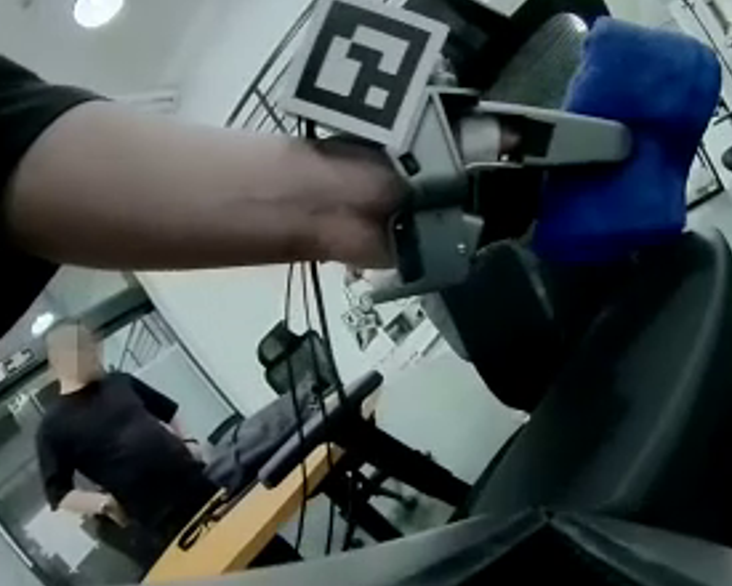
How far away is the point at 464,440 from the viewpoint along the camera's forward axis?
2.021 meters

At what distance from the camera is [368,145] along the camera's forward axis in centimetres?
21.1

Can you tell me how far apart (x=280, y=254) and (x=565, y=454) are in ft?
0.603

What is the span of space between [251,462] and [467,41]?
1005 millimetres

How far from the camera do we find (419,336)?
22.364 ft

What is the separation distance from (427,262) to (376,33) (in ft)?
0.389

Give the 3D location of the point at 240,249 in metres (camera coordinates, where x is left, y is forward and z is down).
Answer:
(0.069, 0.236, -0.024)

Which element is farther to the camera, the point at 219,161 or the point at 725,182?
the point at 725,182

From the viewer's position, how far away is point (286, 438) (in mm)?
1026

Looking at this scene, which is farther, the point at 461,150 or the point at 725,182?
the point at 725,182

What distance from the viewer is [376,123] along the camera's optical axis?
18.7cm

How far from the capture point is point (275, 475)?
21.74 inches

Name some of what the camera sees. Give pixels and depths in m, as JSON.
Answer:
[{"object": "cloth", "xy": [629, 155], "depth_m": 0.196}]

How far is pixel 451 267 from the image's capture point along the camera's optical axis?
0.231m

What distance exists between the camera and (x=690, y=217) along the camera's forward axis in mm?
2278

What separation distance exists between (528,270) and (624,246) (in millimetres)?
320

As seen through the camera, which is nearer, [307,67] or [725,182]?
[307,67]

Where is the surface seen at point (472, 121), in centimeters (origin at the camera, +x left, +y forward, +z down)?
(-4.8, 19.4, -8.8)
